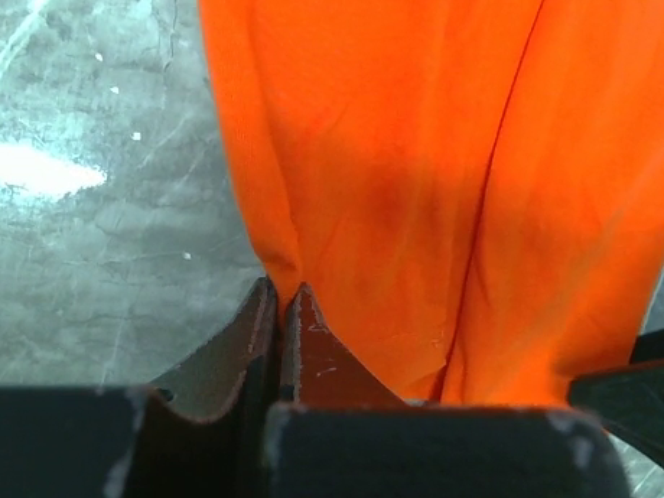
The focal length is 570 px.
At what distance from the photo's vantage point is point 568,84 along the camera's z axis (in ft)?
0.66

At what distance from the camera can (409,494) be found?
31mm

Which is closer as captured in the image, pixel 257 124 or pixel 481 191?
pixel 257 124

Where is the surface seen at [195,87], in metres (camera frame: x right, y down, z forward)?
(-0.044, -0.052, 0.179)

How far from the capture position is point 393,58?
18.6 cm

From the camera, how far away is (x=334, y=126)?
19.0cm

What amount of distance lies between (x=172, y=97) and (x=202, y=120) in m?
0.01

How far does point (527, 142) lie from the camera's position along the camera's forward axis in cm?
20.6

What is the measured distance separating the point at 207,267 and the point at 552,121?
0.14 m

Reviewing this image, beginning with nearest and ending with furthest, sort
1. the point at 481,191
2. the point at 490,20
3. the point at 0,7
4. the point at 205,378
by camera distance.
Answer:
1. the point at 205,378
2. the point at 0,7
3. the point at 490,20
4. the point at 481,191

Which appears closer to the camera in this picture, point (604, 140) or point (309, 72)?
point (309, 72)

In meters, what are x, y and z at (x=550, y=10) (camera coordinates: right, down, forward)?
(0.075, -0.082, 0.193)

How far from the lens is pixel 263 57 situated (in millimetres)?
178

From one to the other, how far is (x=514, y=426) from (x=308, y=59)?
165mm

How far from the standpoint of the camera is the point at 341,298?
0.20 m

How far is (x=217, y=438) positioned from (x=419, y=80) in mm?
166

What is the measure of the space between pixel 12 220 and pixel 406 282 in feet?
0.45

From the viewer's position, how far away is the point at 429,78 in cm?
19.0

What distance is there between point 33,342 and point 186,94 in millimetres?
100

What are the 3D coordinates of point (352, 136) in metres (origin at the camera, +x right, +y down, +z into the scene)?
(0.007, -0.038, 0.192)

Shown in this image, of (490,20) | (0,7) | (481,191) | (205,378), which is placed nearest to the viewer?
(205,378)

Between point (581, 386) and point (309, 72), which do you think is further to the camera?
point (581, 386)

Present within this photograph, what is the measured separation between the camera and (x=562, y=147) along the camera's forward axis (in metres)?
0.21
